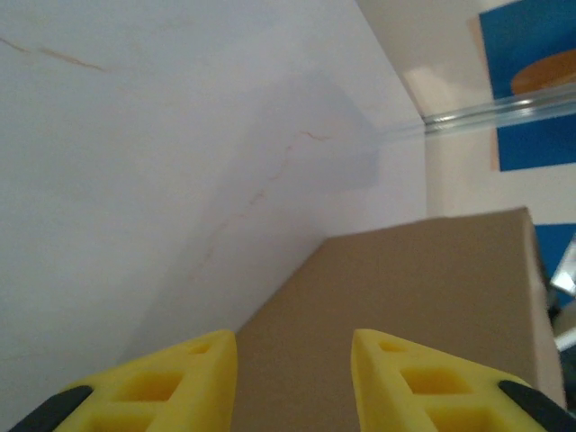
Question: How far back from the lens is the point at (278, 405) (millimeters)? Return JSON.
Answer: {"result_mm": 153}

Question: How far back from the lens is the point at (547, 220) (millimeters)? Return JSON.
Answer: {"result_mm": 639}

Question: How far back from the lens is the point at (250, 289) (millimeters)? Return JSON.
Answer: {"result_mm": 235}

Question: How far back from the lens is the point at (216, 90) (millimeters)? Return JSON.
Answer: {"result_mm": 222}

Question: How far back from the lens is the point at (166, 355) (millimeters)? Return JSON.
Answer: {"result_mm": 75}

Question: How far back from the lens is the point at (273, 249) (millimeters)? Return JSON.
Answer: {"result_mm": 259}

